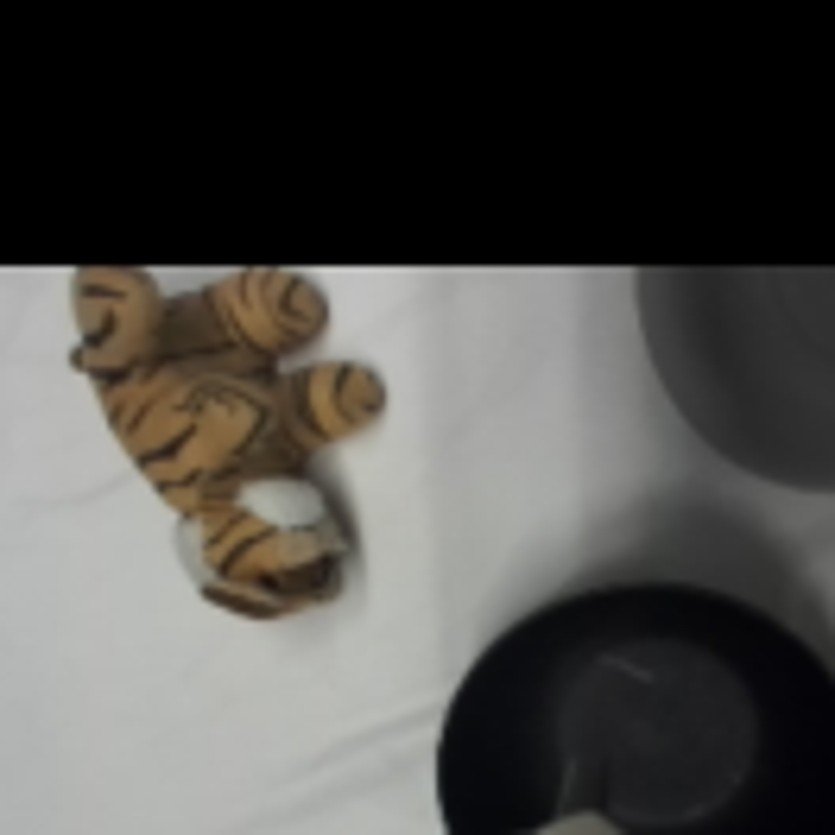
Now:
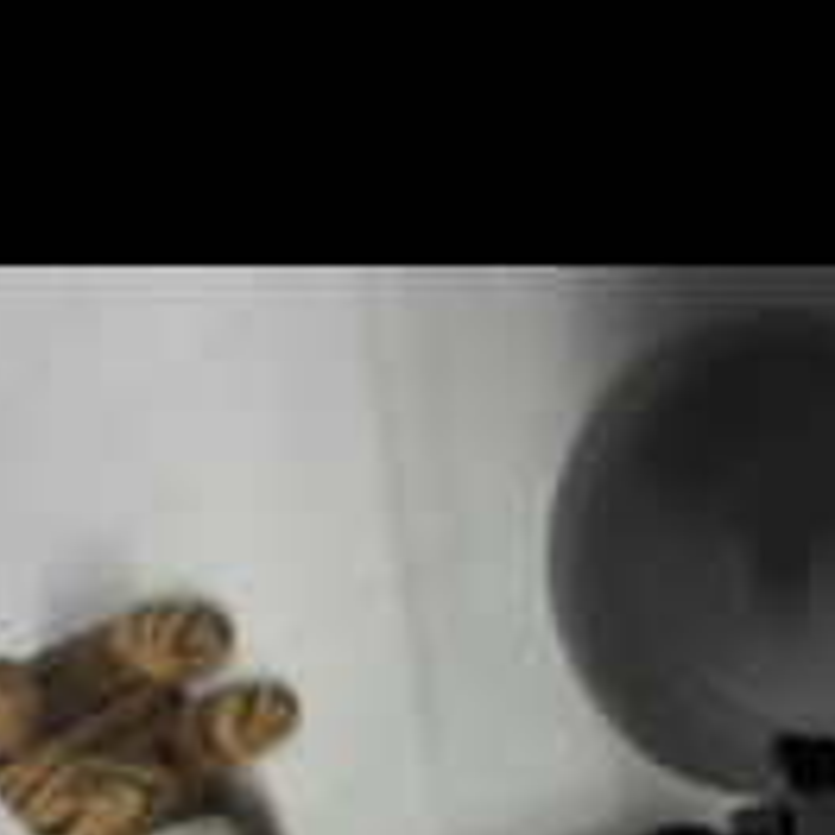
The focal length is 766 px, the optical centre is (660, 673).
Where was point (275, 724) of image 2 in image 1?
[367, 399]
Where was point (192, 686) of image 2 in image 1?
[285, 363]
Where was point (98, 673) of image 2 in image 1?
[205, 326]
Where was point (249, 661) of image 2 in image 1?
[342, 343]
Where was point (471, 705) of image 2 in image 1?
[550, 402]
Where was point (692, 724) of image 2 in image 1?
[776, 373]
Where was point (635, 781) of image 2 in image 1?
[705, 486]
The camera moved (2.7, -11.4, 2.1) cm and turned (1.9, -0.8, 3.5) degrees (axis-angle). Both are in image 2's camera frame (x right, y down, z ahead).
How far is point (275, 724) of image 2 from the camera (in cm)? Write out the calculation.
Match in image 1: (367, 399)
Lens distortion: small
Corrected for the turn = (367, 399) rotated by (-1.9, 0.8, -3.5) degrees = (367, 446)
Disparity in y = 446 − 724 = -278 px
Pixels from centre = 446 − 673 = -227 px
Depth = (focal length × move down − pixels from centre × move ahead) ÷ disparity = (766 × (-11.4) − (-227) × 2.1) ÷ (-278) = (-8732.4 − (-476.7)) ÷ (-278) = -8255.7 ÷ (-278) = 29.7 cm
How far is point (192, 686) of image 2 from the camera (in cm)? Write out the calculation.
Match in image 1: (285, 363)
Lens distortion: small
Corrected for the turn = (285, 363) rotated by (-1.9, 0.8, -3.5) degrees = (286, 417)
Disparity in y = 417 − 686 = -269 px
Pixels from centre = 417 − 673 = -256 px
Depth = (focal length × move down − pixels from centre × move ahead) ÷ disparity = (766 × (-11.4) − (-256) × 2.1) ÷ (-269) = (-8732.4 − (-537.6)) ÷ (-269) = -8194.8 ÷ (-269) = 30.5 cm
